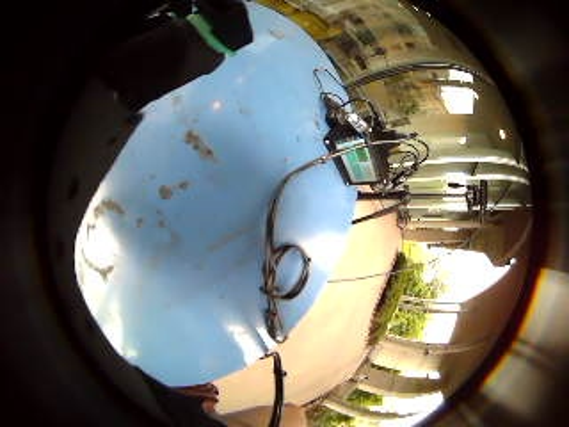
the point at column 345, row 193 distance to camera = 311 mm.
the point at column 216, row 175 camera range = 134 mm.
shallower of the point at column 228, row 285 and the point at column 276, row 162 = The point at column 228, row 285.
